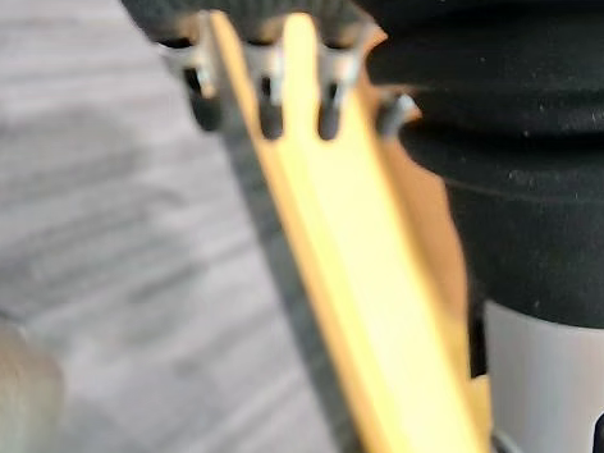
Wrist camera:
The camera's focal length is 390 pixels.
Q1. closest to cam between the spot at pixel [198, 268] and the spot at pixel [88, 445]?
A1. the spot at pixel [88, 445]

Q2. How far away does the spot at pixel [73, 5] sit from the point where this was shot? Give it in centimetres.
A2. about 48.2cm

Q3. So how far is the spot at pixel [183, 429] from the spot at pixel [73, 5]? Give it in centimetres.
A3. about 57.5cm

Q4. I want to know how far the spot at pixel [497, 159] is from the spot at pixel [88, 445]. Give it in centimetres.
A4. about 53.5cm

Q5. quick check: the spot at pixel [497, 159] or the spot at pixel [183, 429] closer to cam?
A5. the spot at pixel [497, 159]

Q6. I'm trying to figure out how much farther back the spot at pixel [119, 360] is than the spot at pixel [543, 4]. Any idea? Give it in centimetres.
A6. about 42.0cm

